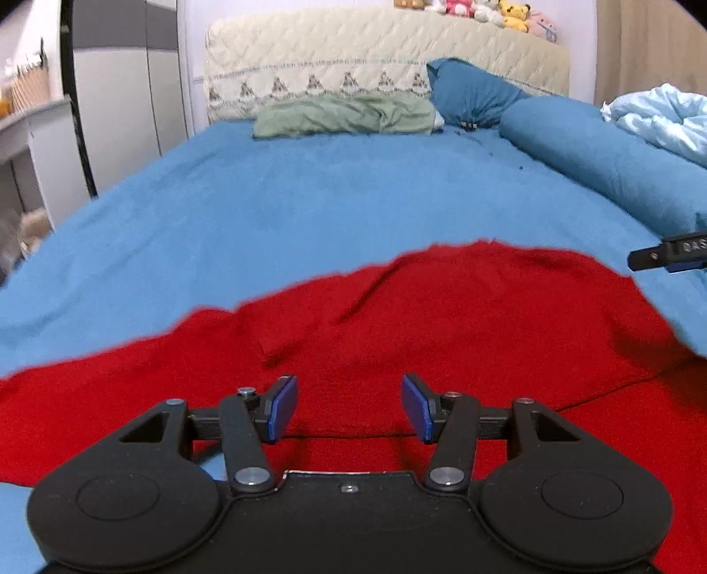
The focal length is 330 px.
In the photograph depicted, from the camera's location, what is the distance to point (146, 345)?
9.03 inches

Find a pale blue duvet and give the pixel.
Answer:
[663, 118]

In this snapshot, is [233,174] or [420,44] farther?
[420,44]

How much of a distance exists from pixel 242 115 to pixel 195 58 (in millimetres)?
446

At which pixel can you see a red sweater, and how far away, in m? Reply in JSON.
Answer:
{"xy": [442, 335], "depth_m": 0.241}

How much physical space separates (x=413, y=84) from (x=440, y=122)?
15.14 inches

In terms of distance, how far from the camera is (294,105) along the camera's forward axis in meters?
0.94

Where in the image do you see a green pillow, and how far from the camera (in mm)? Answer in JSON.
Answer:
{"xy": [345, 115], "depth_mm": 907}

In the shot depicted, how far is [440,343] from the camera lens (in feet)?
0.77

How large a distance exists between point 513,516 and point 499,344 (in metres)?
0.20

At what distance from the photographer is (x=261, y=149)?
2.496ft

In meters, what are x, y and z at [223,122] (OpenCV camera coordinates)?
(-0.545, -0.767, 1.129)

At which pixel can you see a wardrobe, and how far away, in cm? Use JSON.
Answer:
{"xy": [128, 102], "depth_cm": 75.7}

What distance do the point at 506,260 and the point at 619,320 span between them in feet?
0.47

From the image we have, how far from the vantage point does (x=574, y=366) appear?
0.21 m

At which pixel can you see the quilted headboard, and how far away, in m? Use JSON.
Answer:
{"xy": [379, 66], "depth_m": 1.090}

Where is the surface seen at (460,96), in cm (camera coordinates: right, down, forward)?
(42.8, -83.9, 105.9)

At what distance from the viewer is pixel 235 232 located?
0.39m

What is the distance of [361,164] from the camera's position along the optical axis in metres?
0.62

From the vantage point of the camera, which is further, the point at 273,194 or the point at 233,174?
the point at 233,174

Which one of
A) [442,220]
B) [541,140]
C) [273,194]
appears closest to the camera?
[442,220]

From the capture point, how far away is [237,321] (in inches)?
9.98

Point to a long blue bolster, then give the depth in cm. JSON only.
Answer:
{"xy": [609, 154], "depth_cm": 48.3}
